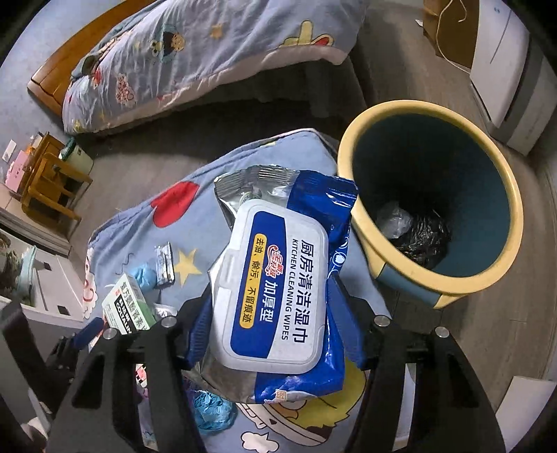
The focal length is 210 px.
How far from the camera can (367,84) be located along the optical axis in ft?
1.155

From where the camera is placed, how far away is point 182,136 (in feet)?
2.480

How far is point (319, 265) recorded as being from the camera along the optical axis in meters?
0.116

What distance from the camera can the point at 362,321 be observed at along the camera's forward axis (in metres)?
0.076

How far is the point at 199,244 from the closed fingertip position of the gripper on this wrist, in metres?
0.168

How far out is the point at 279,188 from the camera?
0.127 m

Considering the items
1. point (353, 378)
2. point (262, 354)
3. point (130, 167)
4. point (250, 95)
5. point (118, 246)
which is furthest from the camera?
point (130, 167)

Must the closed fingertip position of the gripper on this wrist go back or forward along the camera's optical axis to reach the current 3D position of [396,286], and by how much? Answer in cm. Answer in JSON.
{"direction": "forward", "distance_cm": 3.6}

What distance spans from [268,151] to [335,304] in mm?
230

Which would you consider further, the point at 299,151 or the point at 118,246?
the point at 118,246

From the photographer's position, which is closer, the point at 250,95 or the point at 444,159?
the point at 444,159

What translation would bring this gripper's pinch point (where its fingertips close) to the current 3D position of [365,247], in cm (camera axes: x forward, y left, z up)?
(5.8, -8.2, 1.9)

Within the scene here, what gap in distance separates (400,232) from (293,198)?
32.5 cm

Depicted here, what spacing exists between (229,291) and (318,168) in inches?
7.81

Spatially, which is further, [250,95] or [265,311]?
[250,95]

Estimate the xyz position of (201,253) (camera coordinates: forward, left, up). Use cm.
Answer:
(25.9, 9.4, -3.1)

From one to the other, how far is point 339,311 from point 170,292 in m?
0.241

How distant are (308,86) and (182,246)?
0.390m

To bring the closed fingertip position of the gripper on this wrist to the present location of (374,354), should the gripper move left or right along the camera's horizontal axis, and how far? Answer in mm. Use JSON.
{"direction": "right", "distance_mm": 34}

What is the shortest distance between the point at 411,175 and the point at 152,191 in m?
0.798

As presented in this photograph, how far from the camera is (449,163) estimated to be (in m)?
0.252

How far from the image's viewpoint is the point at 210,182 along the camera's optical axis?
0.946ft

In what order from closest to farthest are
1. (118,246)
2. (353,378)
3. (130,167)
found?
(353,378), (118,246), (130,167)

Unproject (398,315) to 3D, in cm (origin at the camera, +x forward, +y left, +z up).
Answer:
(36.0, -25.1, -17.8)

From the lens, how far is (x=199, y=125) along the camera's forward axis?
744mm

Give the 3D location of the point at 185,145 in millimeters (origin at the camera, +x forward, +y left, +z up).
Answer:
(727, 344, 318)

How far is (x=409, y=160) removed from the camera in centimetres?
29.9
